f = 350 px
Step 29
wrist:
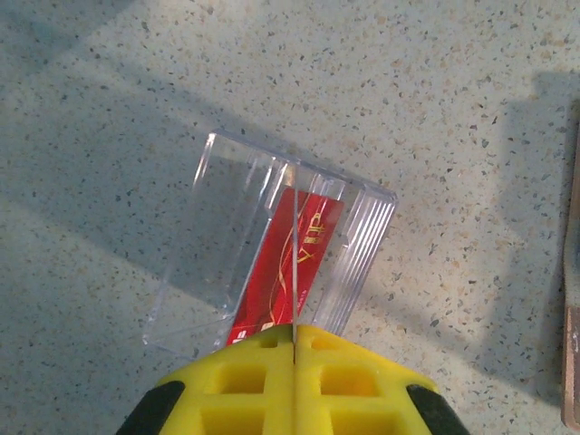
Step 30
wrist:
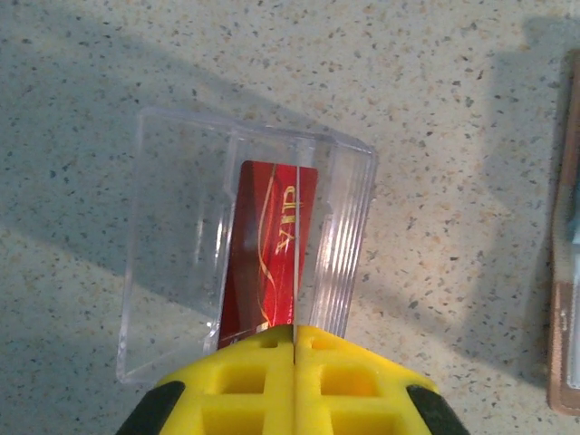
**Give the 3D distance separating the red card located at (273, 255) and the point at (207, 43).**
11.4 centimeters.

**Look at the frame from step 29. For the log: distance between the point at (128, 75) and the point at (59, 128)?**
6.3 centimeters.

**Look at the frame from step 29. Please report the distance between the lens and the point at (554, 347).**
17.7 centimeters.

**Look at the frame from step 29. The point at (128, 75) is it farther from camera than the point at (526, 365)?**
Yes.

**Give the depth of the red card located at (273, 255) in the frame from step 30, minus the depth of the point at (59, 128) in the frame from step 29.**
-11.0 centimeters.

